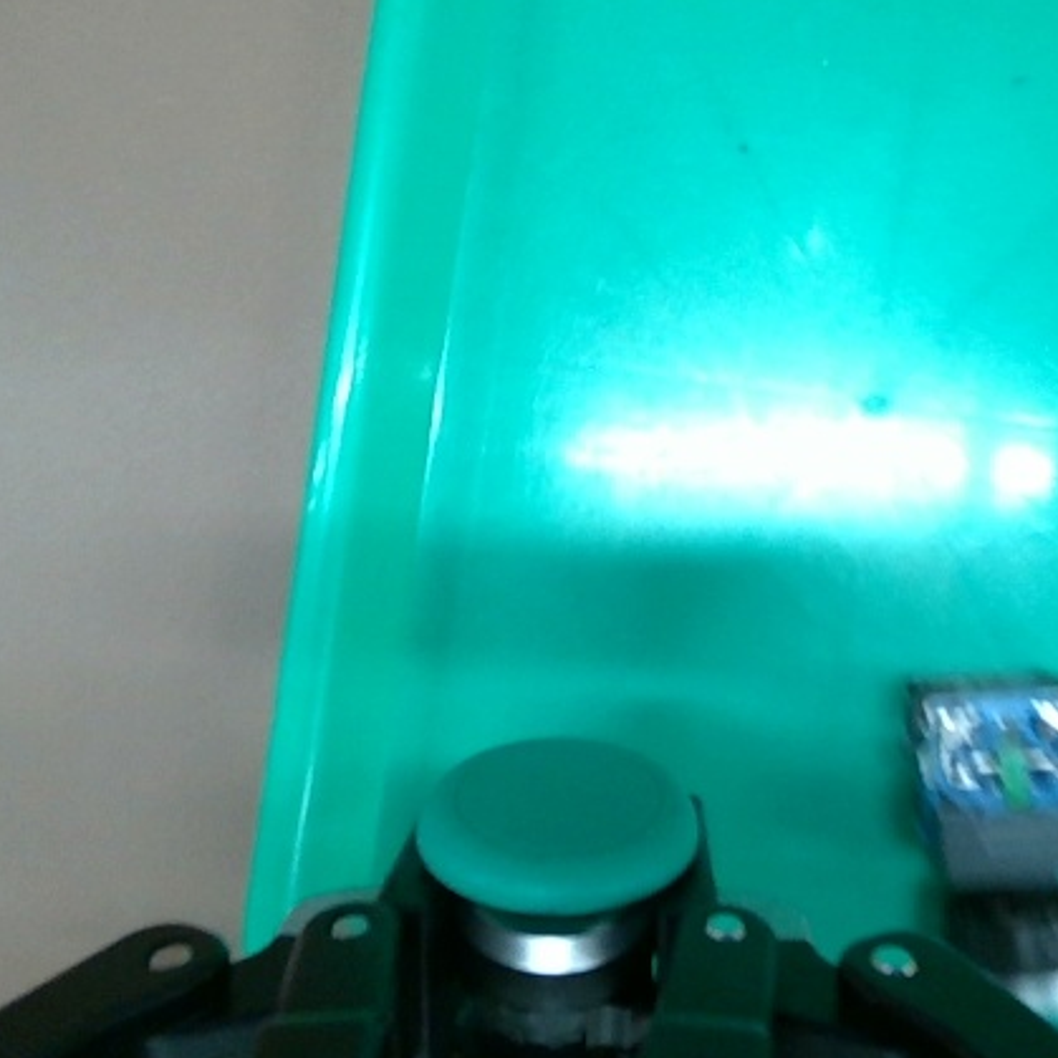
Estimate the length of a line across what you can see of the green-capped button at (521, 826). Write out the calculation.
Real size ≈ 3.7 cm
Edges: (417, 826), (695, 826)
Size in the image = 695 - 417 = 278 px
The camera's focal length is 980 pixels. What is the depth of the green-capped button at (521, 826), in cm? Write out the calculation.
Distance from the camera = focal length × real size / size in the image = 980 × 3.7 / 278 = 13.0 cm
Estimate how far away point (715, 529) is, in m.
0.236
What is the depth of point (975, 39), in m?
0.231
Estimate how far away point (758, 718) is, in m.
0.235
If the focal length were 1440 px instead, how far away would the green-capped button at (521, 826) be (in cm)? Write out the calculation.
Distance from the camera = focal length × real size / size in the image = 1440 × 3.7 / 278 = 19.2 cm
